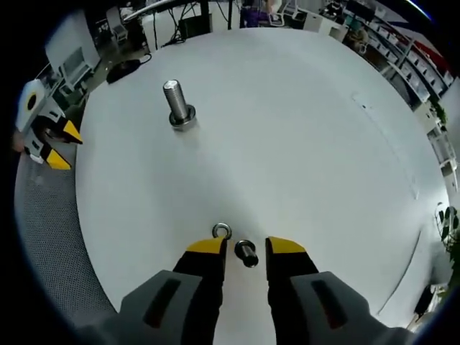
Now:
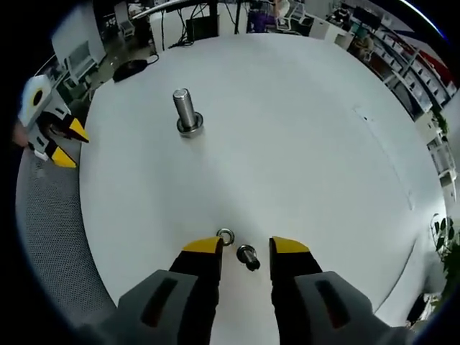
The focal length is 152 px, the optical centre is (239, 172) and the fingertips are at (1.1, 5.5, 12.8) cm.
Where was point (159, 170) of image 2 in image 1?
[153, 166]
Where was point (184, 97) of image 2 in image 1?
[174, 88]
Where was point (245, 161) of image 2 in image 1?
[240, 152]
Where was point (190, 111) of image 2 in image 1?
[181, 103]
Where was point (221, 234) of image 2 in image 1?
[217, 229]
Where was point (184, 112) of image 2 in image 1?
[175, 104]
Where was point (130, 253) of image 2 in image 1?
[128, 253]
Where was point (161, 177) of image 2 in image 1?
[155, 173]
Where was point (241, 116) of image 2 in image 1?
[235, 108]
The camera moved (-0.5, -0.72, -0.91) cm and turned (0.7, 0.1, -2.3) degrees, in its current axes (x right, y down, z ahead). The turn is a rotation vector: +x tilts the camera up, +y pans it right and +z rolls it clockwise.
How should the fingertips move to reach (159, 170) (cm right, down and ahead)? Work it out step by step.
In image 1: (153, 166)
Lens distortion: too large to triangulate
Depth ~ 17.7 cm
Right of the camera ~ -10.2 cm
Down from the camera ~ -0.2 cm
Offset = (right, down, depth) - fingertips = (-10.2, -0.2, 17.7) - (1.1, 5.5, 12.8) = (-11.3, -5.7, 4.9) cm
Is that point where the fingertips would close? no
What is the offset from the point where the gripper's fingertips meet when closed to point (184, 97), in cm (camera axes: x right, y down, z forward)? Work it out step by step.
In image 1: (174, 88)
Lens distortion: too large to triangulate
Depth ~ 14.0 cm
Right of the camera ~ -5.8 cm
Down from the camera ~ -8.0 cm
Offset = (right, down, depth) - fingertips = (-5.8, -8.0, 14.0) - (1.1, 5.5, 12.8) = (-6.9, -13.5, 1.2) cm
Is that point where the fingertips would close? no
